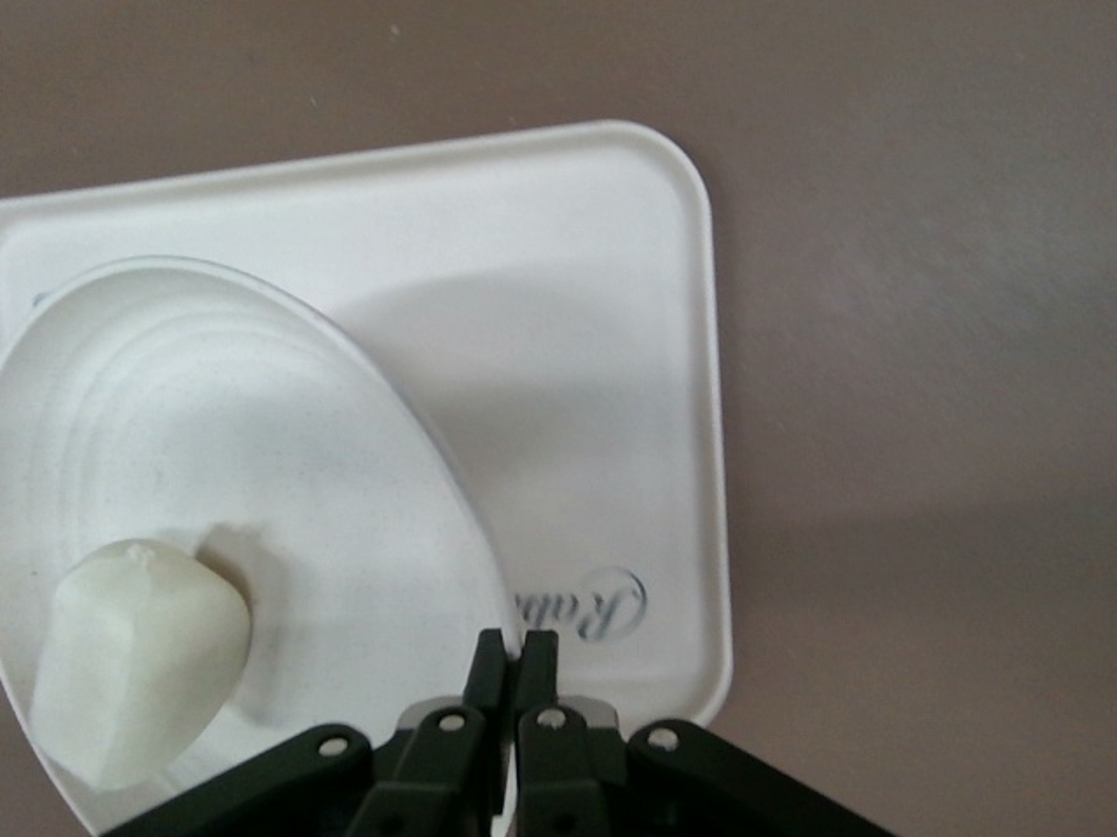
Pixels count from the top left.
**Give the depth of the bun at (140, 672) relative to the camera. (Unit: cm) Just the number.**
16.9

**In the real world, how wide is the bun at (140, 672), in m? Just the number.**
0.052

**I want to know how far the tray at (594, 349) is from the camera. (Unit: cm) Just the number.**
24.3

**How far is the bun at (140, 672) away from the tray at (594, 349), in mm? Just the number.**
165

